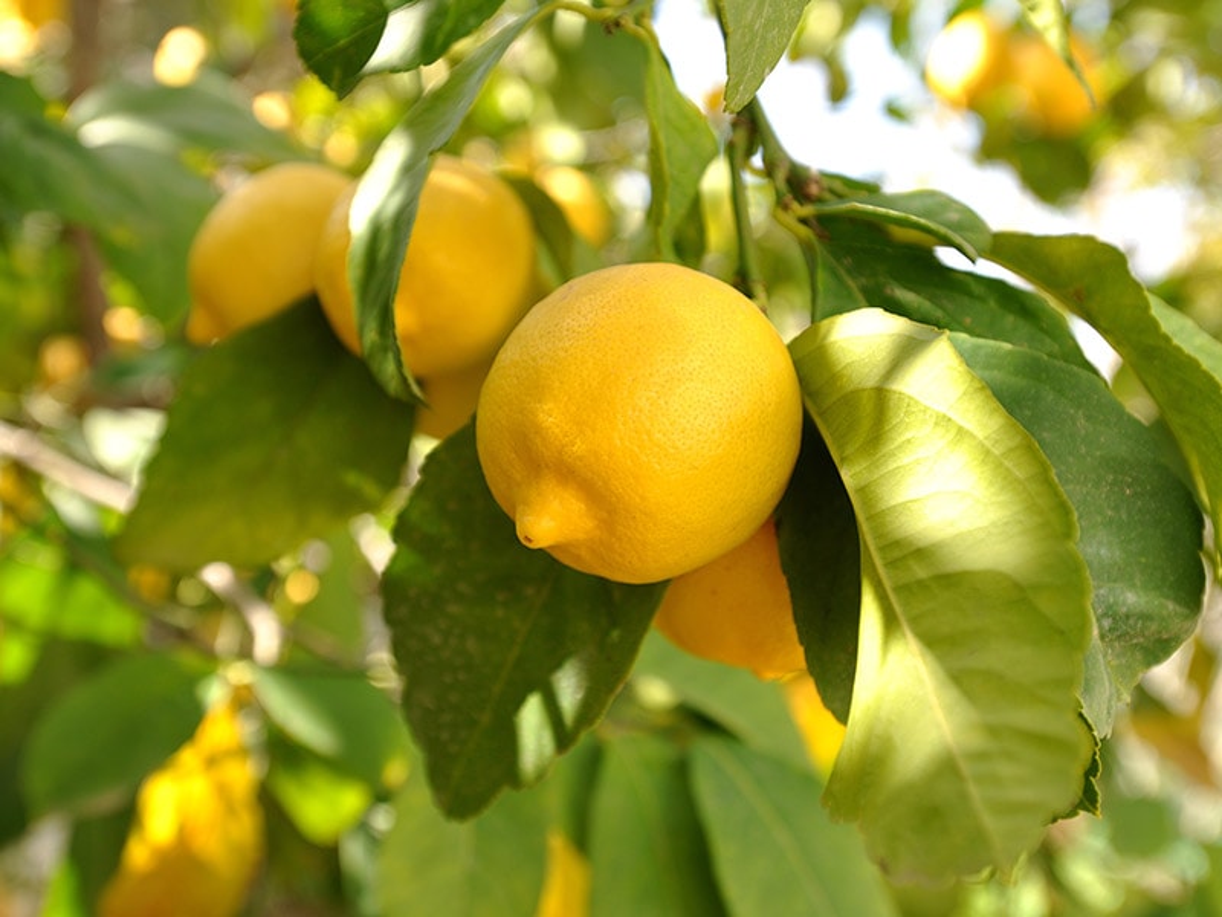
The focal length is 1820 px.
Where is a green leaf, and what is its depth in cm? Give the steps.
Pixel: (947, 607)
Edges: (906, 323), (989, 864)
Size in pixels = √((989 − 906)² + (864 − 323)²) = 547 px
Physical size ≈ 10.5 cm
Distance = focal length × physical size / size in pixels = 1820 × 10.5 / 547 = 34.9 cm
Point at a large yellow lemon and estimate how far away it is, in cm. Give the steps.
Pixel: (640, 422)
Edges: (500, 505), (781, 340)
Size in pixels = √((781 − 500)² + (505 − 340)²) = 326 px
Physical size ≈ 6.8 cm
Distance = focal length × physical size / size in pixels = 1820 × 6.8 / 326 = 38.0 cm
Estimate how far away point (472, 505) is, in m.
0.45
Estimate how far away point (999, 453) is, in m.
0.35
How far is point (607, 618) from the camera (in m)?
0.44
